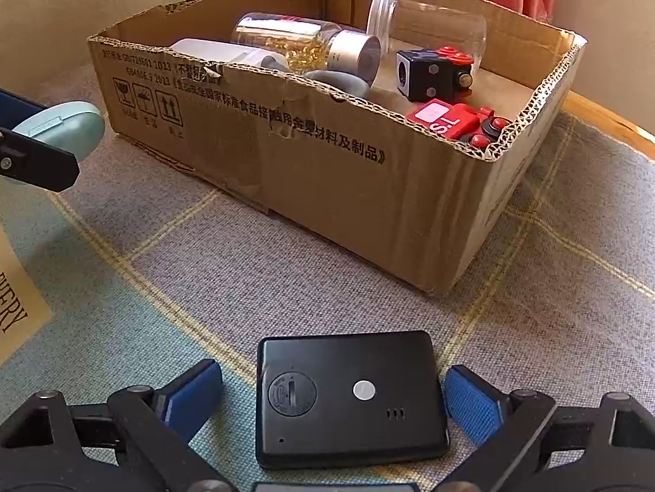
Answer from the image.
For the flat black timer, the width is 63 mm.
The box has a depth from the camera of 154 mm.
